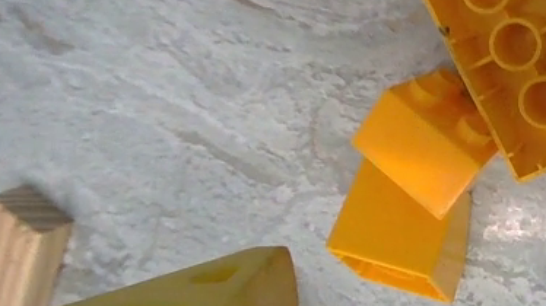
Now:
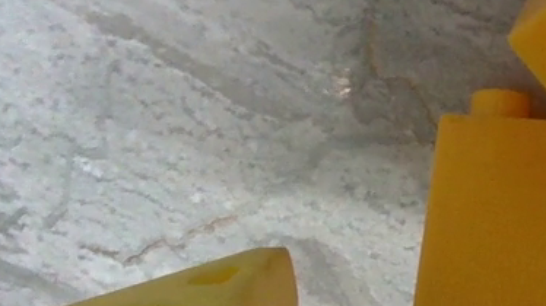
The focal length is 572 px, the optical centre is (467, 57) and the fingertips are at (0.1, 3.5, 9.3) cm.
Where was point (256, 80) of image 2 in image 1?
[259, 163]
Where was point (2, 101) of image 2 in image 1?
[126, 185]
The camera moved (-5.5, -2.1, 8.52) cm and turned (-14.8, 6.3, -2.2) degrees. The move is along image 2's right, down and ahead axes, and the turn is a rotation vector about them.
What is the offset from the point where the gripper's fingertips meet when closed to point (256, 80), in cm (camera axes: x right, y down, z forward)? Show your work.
In image 1: (259, 163)
Lens distortion: small
With the camera's turn undone = (259, 163) rotated by (14.8, -6.3, 2.2) degrees = (186, 6)
Parallax in y = 6 − 80 = -74 px
Pixels from centre = 6 − 57 = -51 px
Depth = (focal length × move down − pixels from centre × move ahead) / parallax = (572 × (-2.1) − (-51) × 8.52) / (-74) = (-1201.2 − (-434.52)) / (-74) = -766.68 / (-74) = 10.4 cm
Right of the camera = (x − centre x) × depth / focal length = (256 − 467) × 10.4 / 572 = -3.8 cm
Down from the camera = (y − centre y) × depth / focal length = (80 − 57) × 10.4 / 572 = 0.4 cm
Offset = (right, down, depth) − fingertips = (-3.8, 0.4, 10.4) − (0.1, 3.5, 9.3) = (-3.9, -3.1, 1.1) cm
Would the fingertips close on that exact spot? no
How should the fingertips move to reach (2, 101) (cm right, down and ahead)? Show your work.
In image 1: (126, 185)
Lens distortion: small
With the camera's turn undone = (126, 185) rotated by (14.8, -6.3, 2.2) degrees = (41, 24)
Parallax in y = 24 − 101 = -77 px
Pixels from centre = 24 − 57 = -33 px
Depth = (focal length × move down − pixels from centre × move ahead) / parallax = (572 × (-2.1) − (-33) × 8.52) / (-77) = (-1201.2 − (-281.16)) / (-77) = -920.04 / (-77) = 11.9 cm
Right of the camera = (x − centre x) × depth / focal length = (2 − 467) × 11.9 / 572 = -9.7 cm
Down from the camera = (y − centre y) × depth / focal length = (101 − 57) × 11.9 / 572 = 0.9 cm
Offset = (right, down, depth) − fingertips = (-9.7, 0.9, 11.9) − (0.1, 3.5, 9.3) = (-9.8, -2.6, 2.6) cm
Would the fingertips close on that exact spot? no
